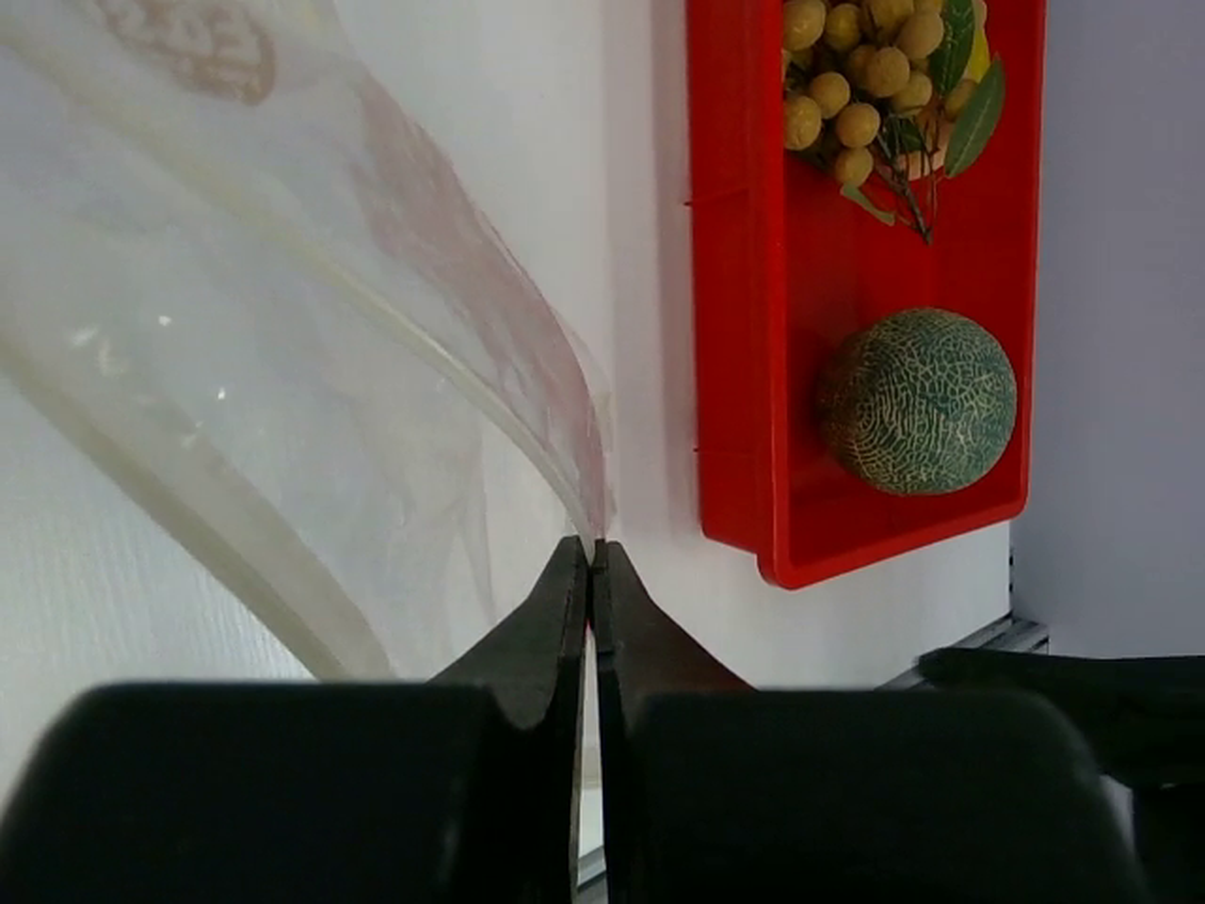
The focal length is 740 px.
Prompt: Quick check: width of the netted melon at [917, 390] (inches)? Digits only.
Response: 5

